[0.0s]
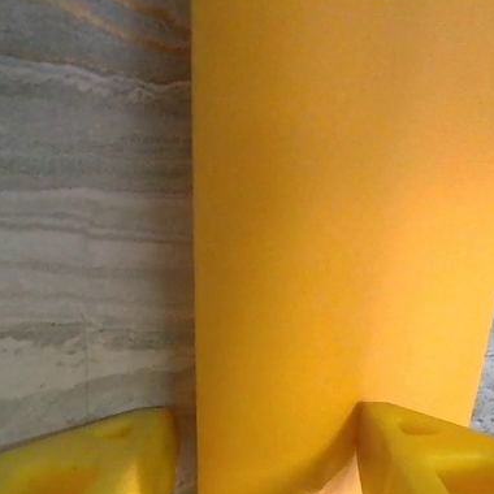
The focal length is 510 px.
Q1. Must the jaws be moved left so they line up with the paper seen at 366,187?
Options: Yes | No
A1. No

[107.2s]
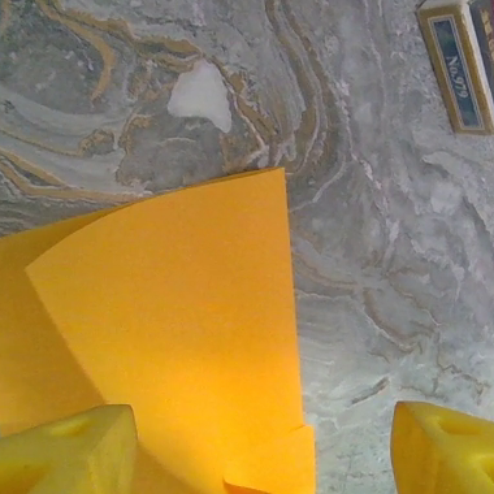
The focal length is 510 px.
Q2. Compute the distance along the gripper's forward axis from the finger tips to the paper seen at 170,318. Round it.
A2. 2 inches

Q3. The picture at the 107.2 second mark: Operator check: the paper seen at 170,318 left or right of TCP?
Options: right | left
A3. left

